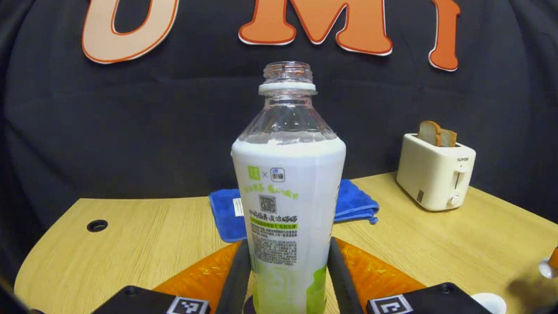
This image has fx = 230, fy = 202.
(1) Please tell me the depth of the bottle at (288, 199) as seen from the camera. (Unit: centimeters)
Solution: Maybe 10.1 centimeters.
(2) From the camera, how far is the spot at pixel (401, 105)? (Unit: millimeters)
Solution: It's 492 millimeters away.
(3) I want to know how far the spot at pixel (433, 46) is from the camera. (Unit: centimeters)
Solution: Roughly 42.1 centimeters.
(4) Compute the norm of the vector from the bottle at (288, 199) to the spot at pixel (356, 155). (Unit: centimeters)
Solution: Estimated: 49.4 centimeters.
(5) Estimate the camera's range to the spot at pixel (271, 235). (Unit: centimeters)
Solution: It's about 10.9 centimeters away.
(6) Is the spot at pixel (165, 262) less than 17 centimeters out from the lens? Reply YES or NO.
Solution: NO
